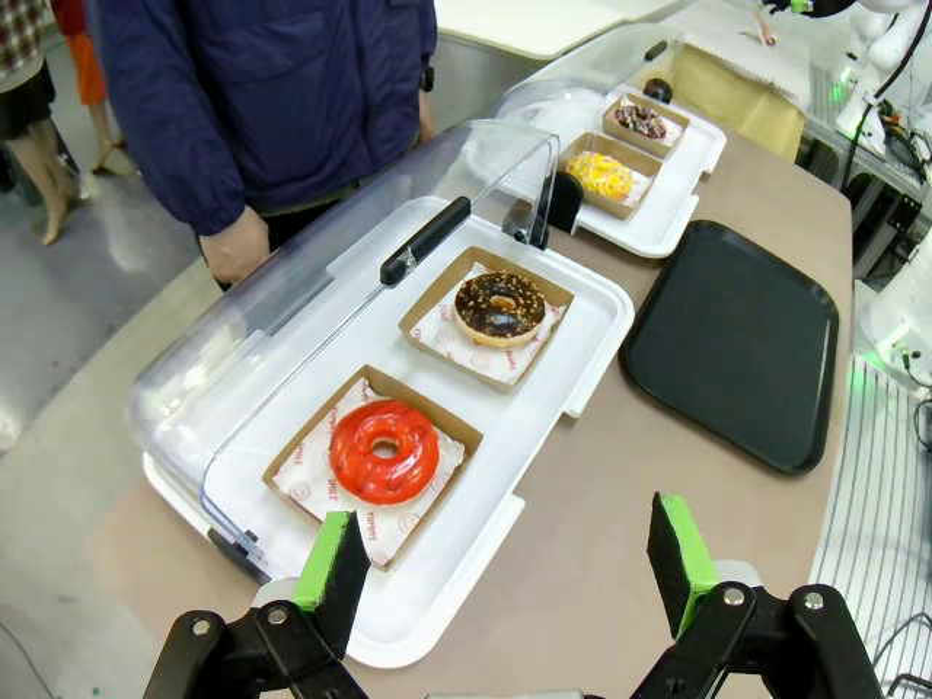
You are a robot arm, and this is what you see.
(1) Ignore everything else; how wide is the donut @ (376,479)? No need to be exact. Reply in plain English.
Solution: Probably around 9 centimeters.
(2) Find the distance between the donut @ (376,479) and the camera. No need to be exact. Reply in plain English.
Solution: About 41 centimeters.
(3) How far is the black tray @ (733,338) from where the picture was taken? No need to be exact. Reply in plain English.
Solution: The camera is 58 centimeters from the black tray @ (733,338).
